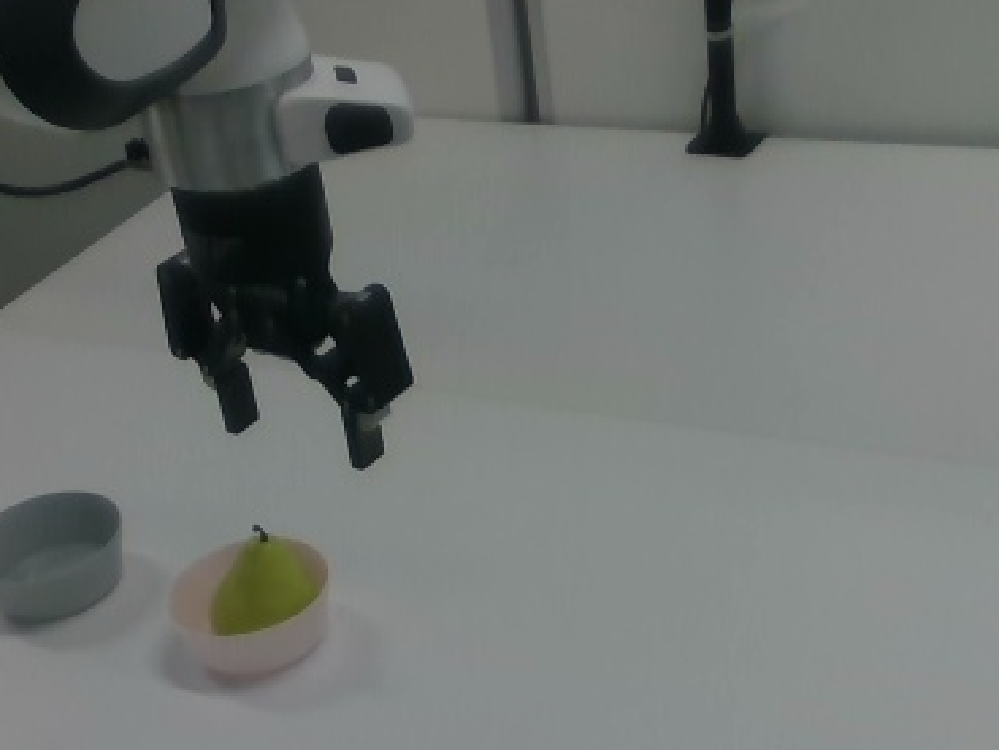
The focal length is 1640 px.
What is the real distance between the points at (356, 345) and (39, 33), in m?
0.23
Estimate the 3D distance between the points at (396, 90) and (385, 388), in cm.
14.9
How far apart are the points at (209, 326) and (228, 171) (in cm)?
15.6
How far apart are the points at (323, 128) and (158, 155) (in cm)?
8.1
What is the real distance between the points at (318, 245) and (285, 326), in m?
0.05
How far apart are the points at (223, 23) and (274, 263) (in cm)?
12.4
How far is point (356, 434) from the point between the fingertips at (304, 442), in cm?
5.5
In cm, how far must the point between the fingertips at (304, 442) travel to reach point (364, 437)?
5.7
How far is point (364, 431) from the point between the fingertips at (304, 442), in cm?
5.9
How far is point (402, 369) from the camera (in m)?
0.84
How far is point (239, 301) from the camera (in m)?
0.86
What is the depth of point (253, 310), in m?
0.86
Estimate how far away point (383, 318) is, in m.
0.83
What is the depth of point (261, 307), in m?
0.85
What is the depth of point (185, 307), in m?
0.89
